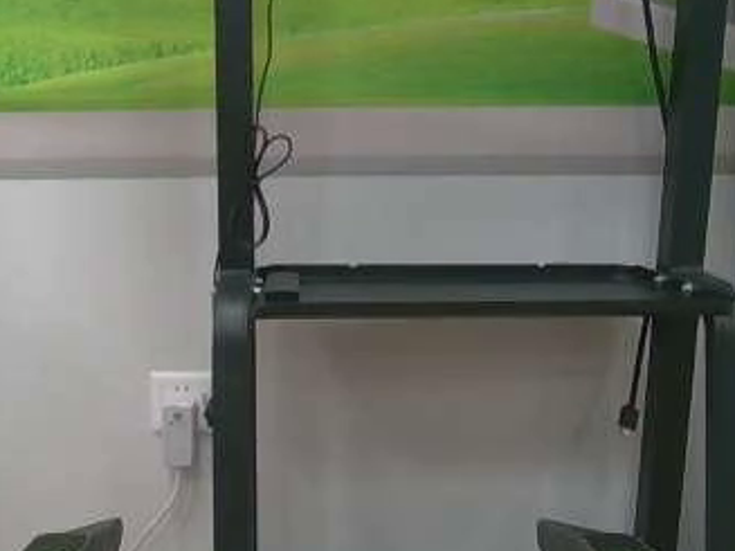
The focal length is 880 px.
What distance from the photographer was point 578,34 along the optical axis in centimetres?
113.0

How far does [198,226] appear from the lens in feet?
3.728

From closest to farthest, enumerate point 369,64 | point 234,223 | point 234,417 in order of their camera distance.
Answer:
point 234,417
point 234,223
point 369,64

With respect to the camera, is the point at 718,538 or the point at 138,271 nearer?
the point at 718,538

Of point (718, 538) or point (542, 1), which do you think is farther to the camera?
point (542, 1)

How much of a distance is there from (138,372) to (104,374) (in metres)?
0.046

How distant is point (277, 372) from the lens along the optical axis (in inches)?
46.18

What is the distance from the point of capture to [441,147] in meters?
1.141

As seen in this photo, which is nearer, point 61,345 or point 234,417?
point 234,417

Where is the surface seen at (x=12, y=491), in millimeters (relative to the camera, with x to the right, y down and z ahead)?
(-499, 304, 1176)

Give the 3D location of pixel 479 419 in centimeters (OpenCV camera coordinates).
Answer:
(15.1, 19.7, 120.0)

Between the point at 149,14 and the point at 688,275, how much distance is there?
27.93 inches

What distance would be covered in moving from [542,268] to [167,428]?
523 mm

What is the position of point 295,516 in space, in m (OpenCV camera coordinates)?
(-0.101, 0.337, 1.205)

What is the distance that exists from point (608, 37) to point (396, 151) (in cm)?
29.3

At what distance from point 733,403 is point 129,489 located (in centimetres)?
77.0

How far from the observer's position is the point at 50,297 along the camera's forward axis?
3.735 ft

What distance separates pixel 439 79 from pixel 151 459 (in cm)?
63.2

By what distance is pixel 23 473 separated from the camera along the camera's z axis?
117.4 cm

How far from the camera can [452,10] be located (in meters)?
1.115

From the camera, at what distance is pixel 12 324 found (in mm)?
1141

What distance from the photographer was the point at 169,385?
1.159 m

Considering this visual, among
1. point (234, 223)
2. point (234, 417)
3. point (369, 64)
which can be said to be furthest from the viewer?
point (369, 64)
